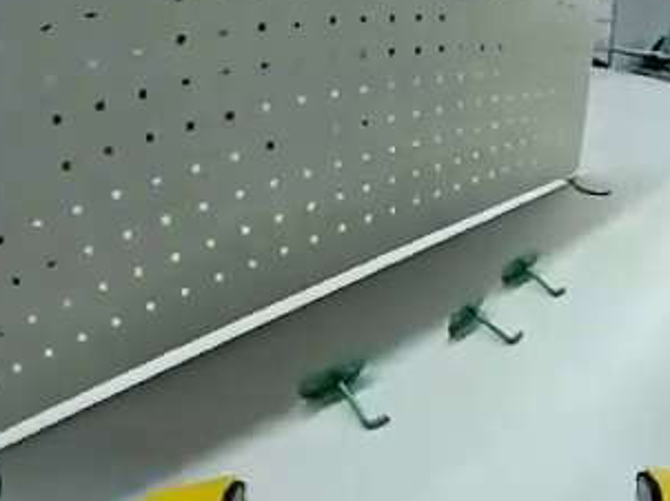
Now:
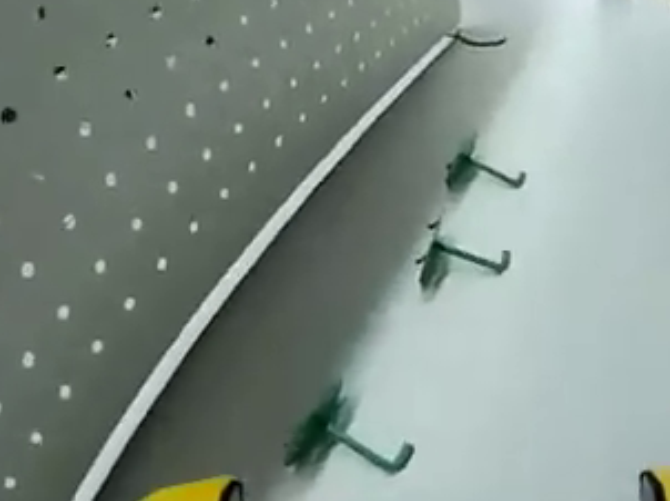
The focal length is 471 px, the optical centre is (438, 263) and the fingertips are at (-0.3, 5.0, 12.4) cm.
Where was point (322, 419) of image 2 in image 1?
[340, 376]
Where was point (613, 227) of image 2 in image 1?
[617, 342]
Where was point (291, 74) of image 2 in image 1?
[393, 173]
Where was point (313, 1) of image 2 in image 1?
[438, 120]
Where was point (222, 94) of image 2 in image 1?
[337, 169]
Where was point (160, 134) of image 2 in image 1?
[282, 179]
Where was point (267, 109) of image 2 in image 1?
[366, 192]
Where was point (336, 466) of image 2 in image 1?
[332, 412]
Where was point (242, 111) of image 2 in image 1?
[347, 186]
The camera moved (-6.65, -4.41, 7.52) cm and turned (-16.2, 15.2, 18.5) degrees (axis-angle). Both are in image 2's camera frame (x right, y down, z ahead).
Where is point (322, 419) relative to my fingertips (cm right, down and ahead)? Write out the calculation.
Same point in image 1: (340, 376)
Lens distortion: small
With the camera's turn undone = (340, 376) rotated by (16.2, -15.2, -18.5) degrees = (230, 293)
Parallax in y = 293 - 419 = -126 px
Pixels from centre = 293 - 263 = 30 px
Depth = (focal length * move down - pixels from centre * move ahead) / parallax = (471 * (-4.41) - 30 * 7.52) / (-126) = (-2077.11 - 225.6) / (-126) = -2302.71 / (-126) = 18.3 cm
Right of the camera ~ -4.8 cm
Down from the camera ~ 6.4 cm
Offset = (right, down, depth) - fingertips = (-4.8, 6.4, 18.3) - (-0.3, 5.0, 12.4) = (-4.5, 1.4, 5.9) cm
Between the fingers? no
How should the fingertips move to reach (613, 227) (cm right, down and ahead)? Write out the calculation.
Same point in image 1: (617, 342)
Lens distortion: small
With the camera's turn undone = (617, 342) rotated by (16.2, -15.2, -18.5) degrees = (480, 170)
Parallax in x = 480 - 613 = -133 px
Pixels from centre = 480 - 438 = 42 px
Depth = (focal length * move right - pixels from centre * move ahead) / parallax = (471 * (-6.65) - 42 * 7.52) / (-133) = (-3132.15 - 315.84) / (-133) = -3447.99 / (-133) = 25.9 cm
Right of the camera ~ 10.2 cm
Down from the camera ~ -2.1 cm
Offset = (right, down, depth) - fingertips = (10.2, -2.1, 25.9) - (-0.3, 5.0, 12.4) = (10.5, -7.1, 13.5) cm
Between the fingers? no
